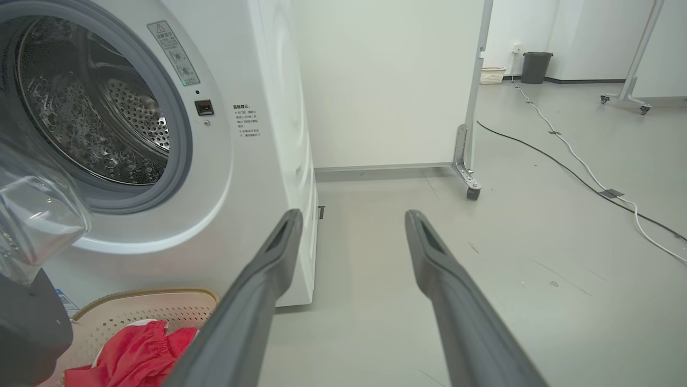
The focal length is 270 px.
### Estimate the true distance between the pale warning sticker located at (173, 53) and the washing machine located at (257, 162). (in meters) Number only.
0.165

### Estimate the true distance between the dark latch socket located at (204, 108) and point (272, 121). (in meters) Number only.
0.097

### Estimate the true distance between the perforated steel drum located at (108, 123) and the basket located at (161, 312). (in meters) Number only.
0.530

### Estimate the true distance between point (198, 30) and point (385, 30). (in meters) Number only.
0.662

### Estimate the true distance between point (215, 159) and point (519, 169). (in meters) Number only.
1.215

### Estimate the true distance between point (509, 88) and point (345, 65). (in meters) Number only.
2.478

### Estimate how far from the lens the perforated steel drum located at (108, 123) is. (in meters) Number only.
0.674

